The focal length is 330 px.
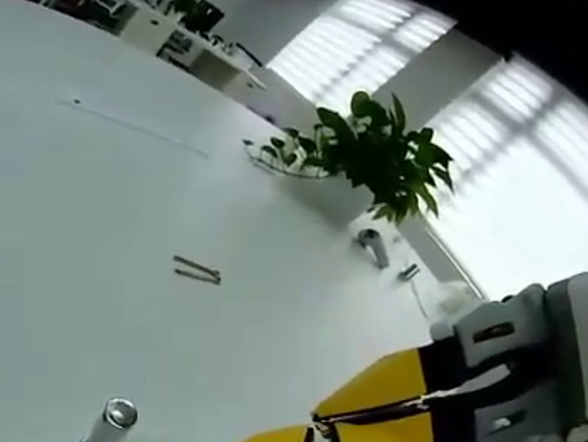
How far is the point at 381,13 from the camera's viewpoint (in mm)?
3148

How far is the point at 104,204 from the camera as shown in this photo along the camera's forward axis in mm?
268

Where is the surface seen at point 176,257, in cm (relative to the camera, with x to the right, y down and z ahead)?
(-11.0, 3.1, 29.2)

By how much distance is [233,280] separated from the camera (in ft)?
1.091

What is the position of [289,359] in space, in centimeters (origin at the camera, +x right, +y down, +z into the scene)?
(-0.5, 13.3, 29.5)

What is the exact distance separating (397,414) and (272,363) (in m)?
0.185

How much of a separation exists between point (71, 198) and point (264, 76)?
3.974 meters

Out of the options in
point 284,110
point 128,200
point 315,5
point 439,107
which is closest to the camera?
point 128,200

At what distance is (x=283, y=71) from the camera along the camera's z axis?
373.8 centimetres

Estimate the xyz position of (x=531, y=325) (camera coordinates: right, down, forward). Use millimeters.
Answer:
(116, 46, 123)

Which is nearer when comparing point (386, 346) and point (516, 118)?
point (386, 346)

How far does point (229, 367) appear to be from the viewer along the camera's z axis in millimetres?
235

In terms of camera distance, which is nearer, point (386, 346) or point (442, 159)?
point (386, 346)

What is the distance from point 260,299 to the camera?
1.123 feet

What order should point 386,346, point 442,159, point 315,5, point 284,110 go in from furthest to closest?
point 315,5
point 284,110
point 442,159
point 386,346

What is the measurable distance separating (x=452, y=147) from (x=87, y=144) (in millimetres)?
2596

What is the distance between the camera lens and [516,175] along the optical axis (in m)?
2.041

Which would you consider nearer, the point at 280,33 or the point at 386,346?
the point at 386,346

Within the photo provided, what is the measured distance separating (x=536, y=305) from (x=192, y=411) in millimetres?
215

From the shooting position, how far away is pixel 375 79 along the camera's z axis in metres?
3.006

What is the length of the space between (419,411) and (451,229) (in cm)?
241.9

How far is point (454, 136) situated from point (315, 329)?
2523 millimetres

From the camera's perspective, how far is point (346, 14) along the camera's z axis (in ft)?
11.310
